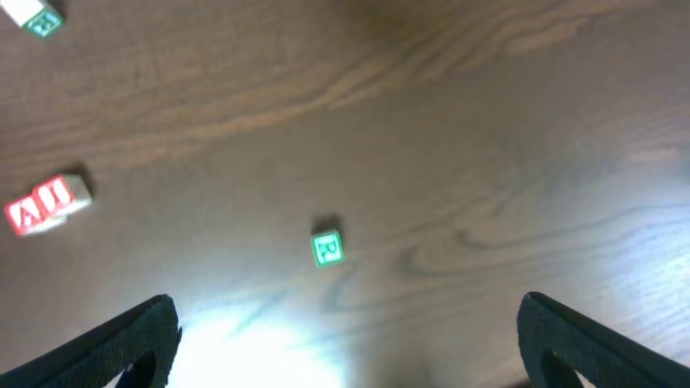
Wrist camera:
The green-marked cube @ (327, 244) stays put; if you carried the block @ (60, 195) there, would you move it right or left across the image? right
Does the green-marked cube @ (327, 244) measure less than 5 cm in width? yes
